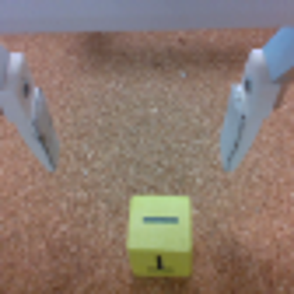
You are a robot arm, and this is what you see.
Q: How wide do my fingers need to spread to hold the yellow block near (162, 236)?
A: 1.3 inches
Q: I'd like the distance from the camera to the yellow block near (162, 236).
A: 7.8 inches
